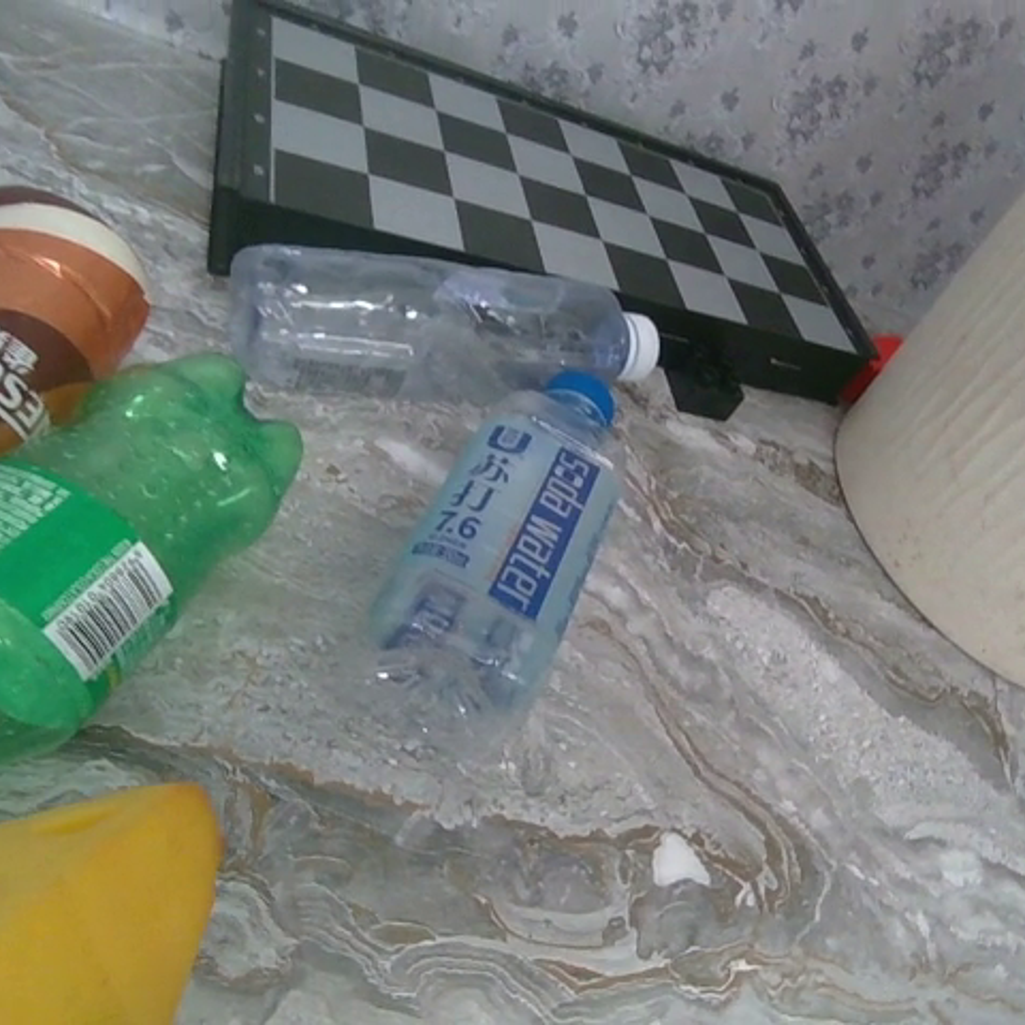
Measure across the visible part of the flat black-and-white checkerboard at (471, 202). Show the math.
Physical span ~ 35.4 cm
Opposite edges: (218, 127), (854, 317)
Apparent span = sqrt((854 - 218)**2 + (317 - 127)**2) = 664 px
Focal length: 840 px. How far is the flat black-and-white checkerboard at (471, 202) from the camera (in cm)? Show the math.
Depth = focal length * physical span / apparent span = 840 * 35.4 / 664 = 44.8 cm
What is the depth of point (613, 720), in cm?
30.2
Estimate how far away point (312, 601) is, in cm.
27.7
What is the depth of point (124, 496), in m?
0.206
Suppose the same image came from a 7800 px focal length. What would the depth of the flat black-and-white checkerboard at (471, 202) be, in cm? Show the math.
Depth = focal length * physical span / apparent span = 7800 * 35.4 / 664 = 415.8 cm
